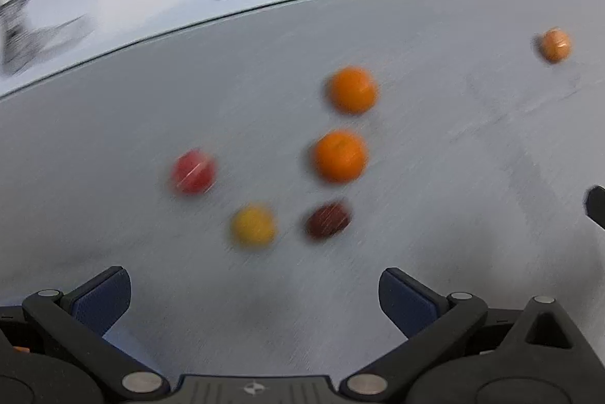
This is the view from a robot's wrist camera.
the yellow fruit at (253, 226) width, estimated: 3.0 cm
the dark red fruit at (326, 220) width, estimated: 2.1 cm
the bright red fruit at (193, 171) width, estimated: 3.1 cm
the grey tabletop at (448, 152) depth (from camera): 27.7 cm
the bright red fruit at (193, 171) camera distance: 26.2 cm
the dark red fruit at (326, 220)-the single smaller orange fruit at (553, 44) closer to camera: the dark red fruit
